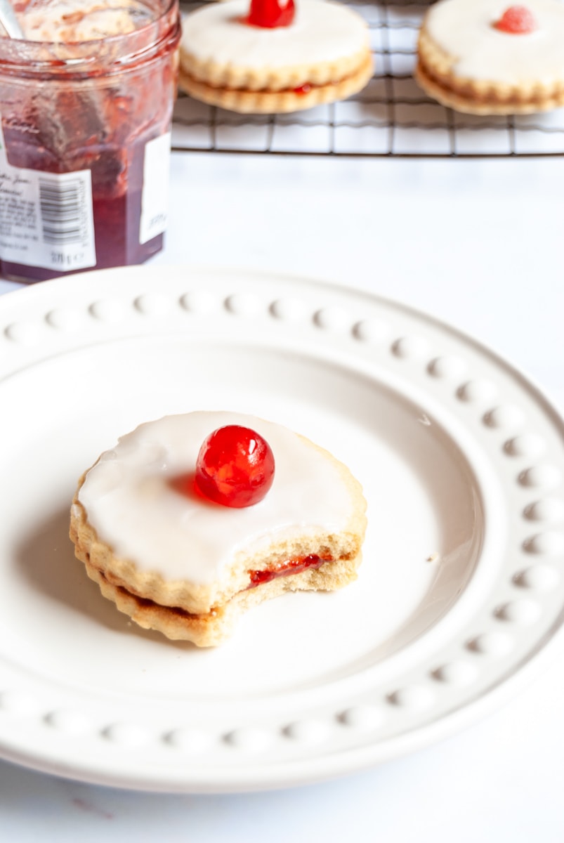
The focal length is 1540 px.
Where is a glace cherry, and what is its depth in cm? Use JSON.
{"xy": [234, 467], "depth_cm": 37.7}
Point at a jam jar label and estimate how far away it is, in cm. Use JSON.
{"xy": [155, 188], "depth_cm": 50.2}
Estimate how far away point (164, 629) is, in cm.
38.0
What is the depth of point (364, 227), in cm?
55.8
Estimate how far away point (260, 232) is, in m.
0.56
